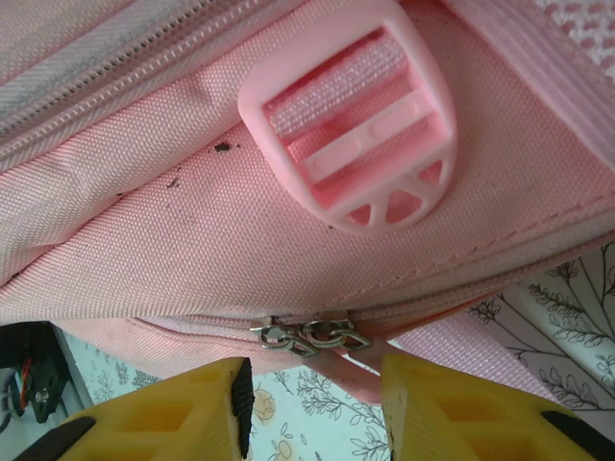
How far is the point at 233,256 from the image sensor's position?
0.078 m

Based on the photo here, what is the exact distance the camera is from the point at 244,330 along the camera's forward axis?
0.306 ft

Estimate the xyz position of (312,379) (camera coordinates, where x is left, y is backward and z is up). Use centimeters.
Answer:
(-0.1, -19.0, -7.6)

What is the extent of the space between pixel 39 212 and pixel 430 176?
8.3cm

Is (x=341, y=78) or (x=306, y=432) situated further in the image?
(x=306, y=432)

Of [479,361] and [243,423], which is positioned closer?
[243,423]

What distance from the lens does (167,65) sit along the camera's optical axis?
6.6cm

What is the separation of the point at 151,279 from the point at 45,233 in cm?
3.0

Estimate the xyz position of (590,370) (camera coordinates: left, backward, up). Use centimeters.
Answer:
(-9.3, -12.3, -4.7)

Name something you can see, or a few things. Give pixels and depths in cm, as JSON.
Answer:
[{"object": "pink buckle", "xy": [356, 145], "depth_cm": 6.5}]

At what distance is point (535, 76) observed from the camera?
0.216ft

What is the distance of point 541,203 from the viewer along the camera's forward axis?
7.5cm

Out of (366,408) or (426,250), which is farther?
(366,408)

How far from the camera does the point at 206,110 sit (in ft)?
0.228

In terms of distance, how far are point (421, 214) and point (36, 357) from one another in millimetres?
476

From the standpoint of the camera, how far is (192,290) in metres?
0.080

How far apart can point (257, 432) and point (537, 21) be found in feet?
0.725

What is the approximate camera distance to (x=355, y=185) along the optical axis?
0.068 m
